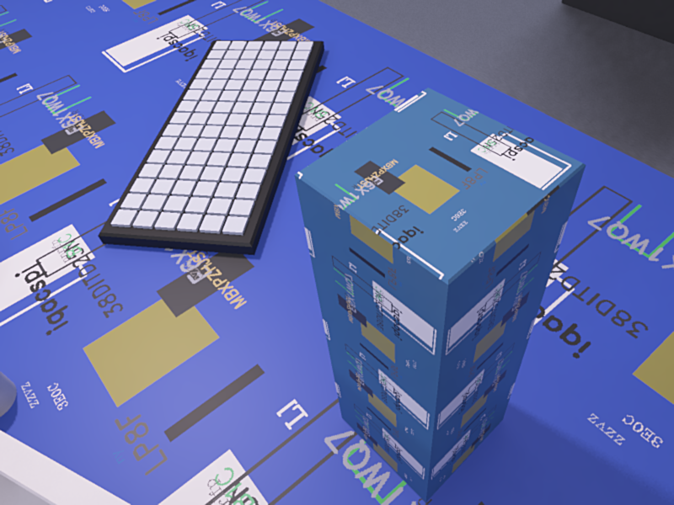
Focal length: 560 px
Where along the depth axis is the box located at <432, 274>, counting from the camera? Answer: ~15.9 centimetres.
In three-dimensional space, how far apart are the box located at <432, 274> and the keyboard located at <219, 151>? Answer: ~37.7 centimetres.
Less than 100 centimetres between the lens and the point at <150, 225>? Answer: Yes.
